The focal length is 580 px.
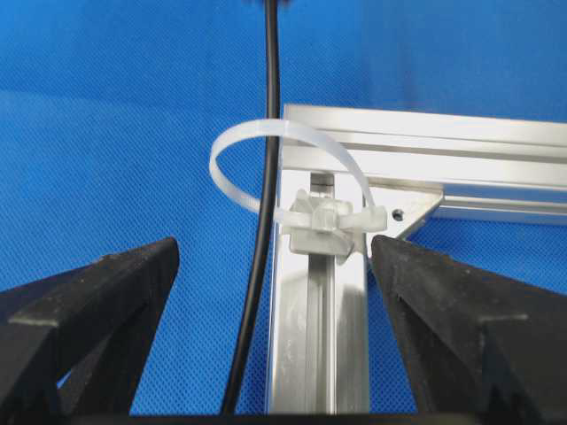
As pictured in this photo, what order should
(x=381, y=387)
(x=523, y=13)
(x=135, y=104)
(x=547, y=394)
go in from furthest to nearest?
(x=523, y=13) > (x=135, y=104) > (x=381, y=387) > (x=547, y=394)

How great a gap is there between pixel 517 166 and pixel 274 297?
0.09 m

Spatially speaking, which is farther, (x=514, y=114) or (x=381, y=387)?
(x=514, y=114)

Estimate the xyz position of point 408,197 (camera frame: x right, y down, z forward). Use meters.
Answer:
(0.043, -0.008, 0.193)

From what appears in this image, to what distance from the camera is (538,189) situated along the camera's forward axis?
0.19 meters

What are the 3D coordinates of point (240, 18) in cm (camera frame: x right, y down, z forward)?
(-1.7, -8.9, 25.4)

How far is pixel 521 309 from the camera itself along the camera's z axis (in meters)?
0.10

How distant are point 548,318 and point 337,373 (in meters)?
0.09

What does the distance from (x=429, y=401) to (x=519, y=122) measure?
0.396 ft

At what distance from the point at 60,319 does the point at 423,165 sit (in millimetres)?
135

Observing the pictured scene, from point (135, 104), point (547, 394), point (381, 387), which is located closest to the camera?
point (547, 394)

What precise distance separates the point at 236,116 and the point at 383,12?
8.7cm

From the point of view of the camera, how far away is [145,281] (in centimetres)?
12.9

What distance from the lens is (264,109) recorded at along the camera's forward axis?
23.5 centimetres

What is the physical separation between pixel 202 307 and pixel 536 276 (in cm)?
12.0

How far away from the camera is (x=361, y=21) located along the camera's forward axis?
10.11 inches

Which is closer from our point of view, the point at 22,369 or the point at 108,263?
the point at 22,369

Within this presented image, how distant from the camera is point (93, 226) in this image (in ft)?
0.69

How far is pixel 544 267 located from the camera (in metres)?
0.21

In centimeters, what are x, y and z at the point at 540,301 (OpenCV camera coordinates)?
(4.4, 1.4, 9.8)

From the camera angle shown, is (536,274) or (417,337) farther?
(536,274)

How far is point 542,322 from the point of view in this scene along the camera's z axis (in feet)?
0.29

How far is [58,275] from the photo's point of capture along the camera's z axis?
0.12 metres
